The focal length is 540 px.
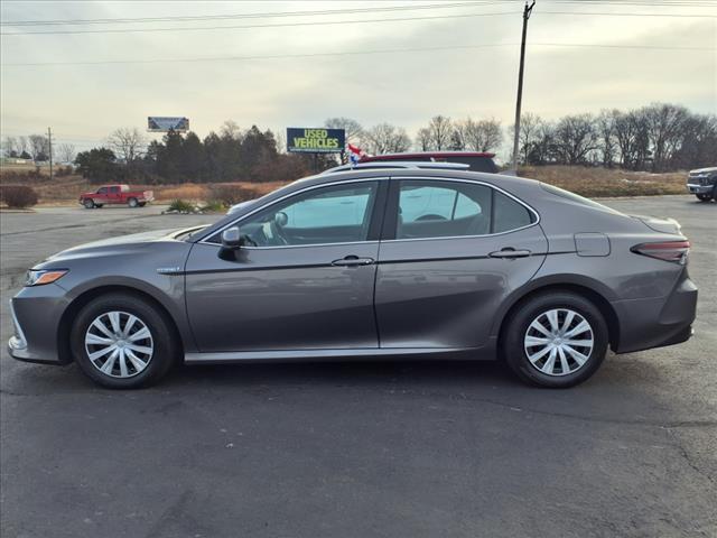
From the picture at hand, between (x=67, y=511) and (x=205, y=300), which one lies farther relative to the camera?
(x=205, y=300)

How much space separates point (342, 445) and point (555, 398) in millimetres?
1621

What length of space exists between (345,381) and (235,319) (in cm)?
97

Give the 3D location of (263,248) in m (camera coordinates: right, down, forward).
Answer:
(-0.70, -0.15, 4.00)

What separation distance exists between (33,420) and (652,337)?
14.4 feet

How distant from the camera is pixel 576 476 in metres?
2.86

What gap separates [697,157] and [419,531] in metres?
90.5

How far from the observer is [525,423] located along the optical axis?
3.48 meters

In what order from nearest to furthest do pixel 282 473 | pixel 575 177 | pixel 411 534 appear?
pixel 411 534 → pixel 282 473 → pixel 575 177

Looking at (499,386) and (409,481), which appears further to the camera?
(499,386)

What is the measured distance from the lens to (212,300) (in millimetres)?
3975

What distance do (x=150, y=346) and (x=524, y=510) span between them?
2838 mm

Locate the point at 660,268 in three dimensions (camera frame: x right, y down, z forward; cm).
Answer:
(219, 0, 394)

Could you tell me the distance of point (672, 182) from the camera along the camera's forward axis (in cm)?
4138

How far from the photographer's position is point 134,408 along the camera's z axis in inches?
150

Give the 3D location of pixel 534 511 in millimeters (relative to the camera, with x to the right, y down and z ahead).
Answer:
(833, 1146, 2568)

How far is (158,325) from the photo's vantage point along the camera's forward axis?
403cm

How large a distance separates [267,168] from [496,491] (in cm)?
7273

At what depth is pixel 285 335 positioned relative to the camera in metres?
4.00

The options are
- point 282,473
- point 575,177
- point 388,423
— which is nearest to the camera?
point 282,473

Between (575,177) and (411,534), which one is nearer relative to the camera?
(411,534)

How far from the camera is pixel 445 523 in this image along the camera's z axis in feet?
8.18

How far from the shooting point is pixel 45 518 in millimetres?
2605
